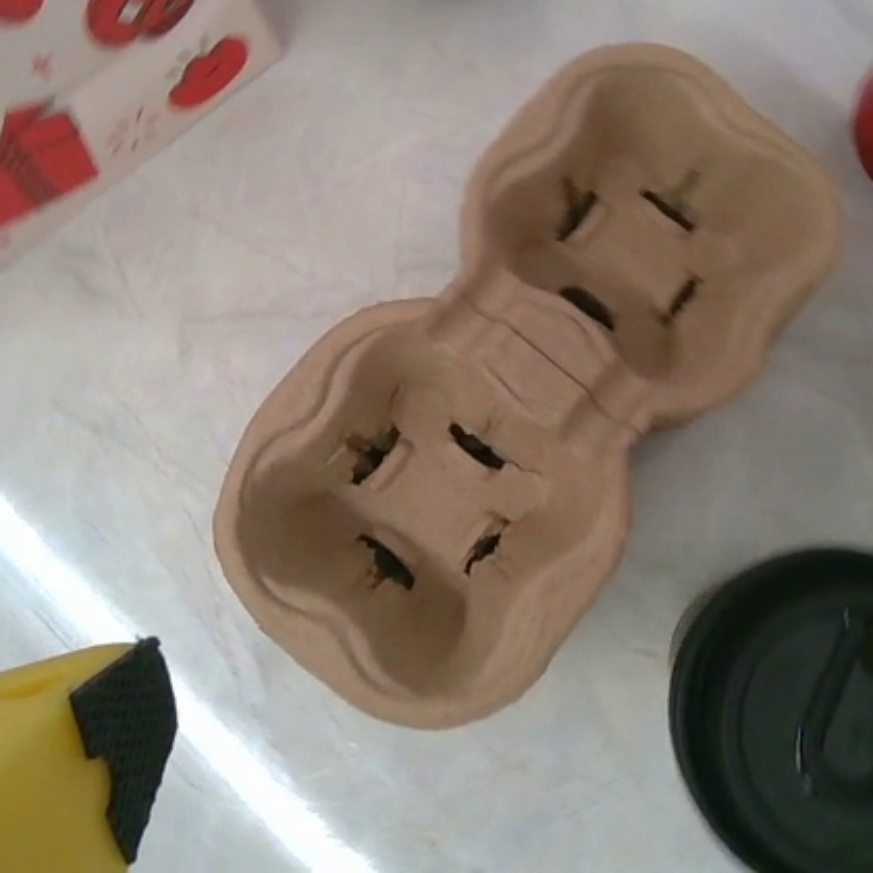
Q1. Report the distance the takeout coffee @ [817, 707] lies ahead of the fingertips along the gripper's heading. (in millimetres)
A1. ~74mm

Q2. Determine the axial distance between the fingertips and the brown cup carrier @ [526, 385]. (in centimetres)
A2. ~14.1cm

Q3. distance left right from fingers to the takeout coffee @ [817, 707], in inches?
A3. 2.6in to the right

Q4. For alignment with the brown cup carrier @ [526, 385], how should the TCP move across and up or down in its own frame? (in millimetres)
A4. 5mm to the left and 33mm down

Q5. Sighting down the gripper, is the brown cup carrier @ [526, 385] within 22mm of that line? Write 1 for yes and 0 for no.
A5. 0

